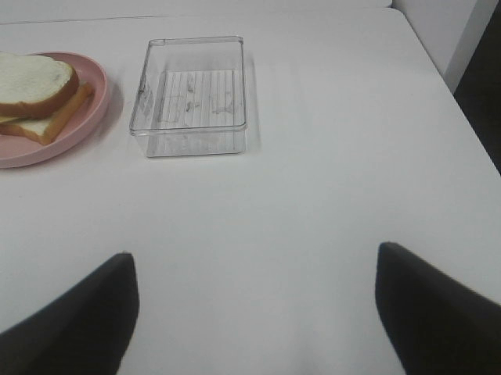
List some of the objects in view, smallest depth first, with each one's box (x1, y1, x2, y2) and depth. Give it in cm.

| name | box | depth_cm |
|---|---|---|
| sandwich | [0, 52, 93, 145] | 47.4 |
| pink plate | [0, 52, 110, 168] | 48.6 |
| clear plastic basket | [130, 37, 247, 157] | 54.6 |

